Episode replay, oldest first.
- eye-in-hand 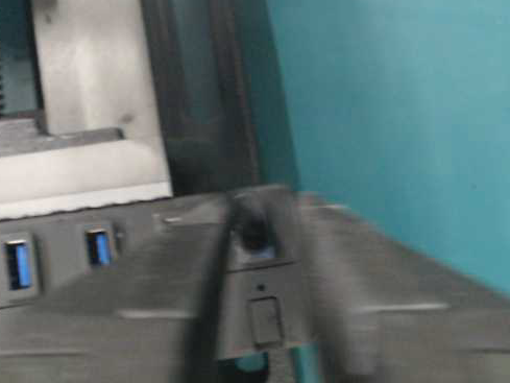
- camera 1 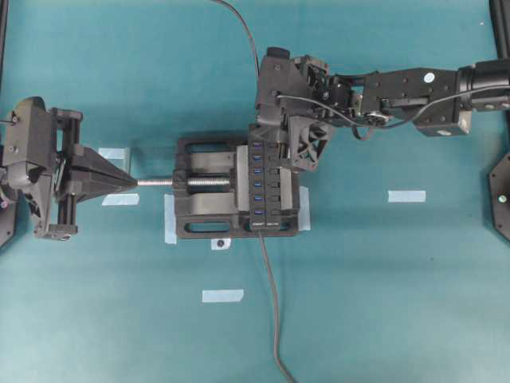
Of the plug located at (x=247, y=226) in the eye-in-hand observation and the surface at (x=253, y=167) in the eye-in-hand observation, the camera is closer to the plug located at (x=247, y=226) in the eye-in-hand observation.
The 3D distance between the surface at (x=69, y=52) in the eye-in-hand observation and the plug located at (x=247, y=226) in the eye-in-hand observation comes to 3.3 in.
